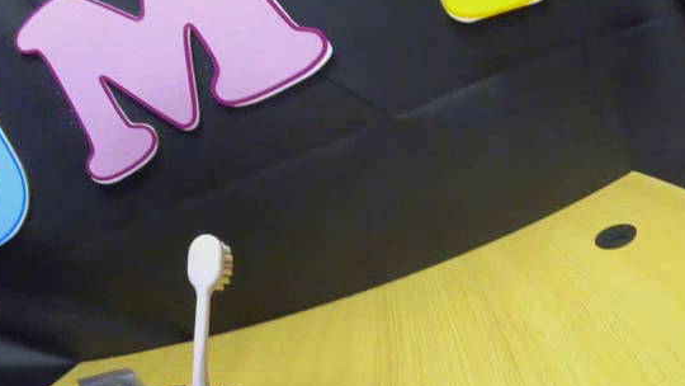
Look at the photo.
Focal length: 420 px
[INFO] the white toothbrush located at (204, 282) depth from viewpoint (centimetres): 16.3
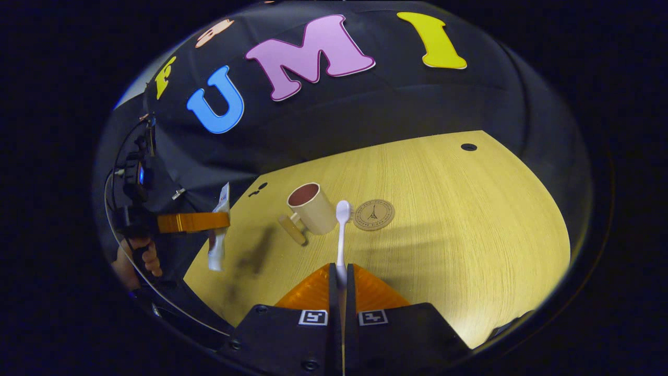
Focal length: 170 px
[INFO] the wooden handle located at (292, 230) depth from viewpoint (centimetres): 30.0
